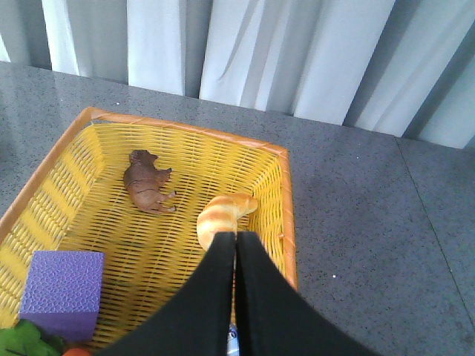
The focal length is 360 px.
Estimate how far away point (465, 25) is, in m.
0.56
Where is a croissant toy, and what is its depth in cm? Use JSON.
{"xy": [220, 215], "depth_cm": 43.7}
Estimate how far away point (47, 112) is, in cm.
58.7
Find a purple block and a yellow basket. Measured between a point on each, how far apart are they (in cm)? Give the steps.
Purple block: at (61, 294), depth ≈ 31.3 cm
Yellow basket: at (73, 205), depth ≈ 43.8 cm
Offset in the image plane ≈ 7.8 cm
Depth offset = 43.8 - 31.3 = 12.5 cm
Distance = √(offset in the image plane² + depth offset²) = √(7.8² + 12.5²) = 14.7 cm
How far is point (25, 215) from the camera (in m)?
0.37
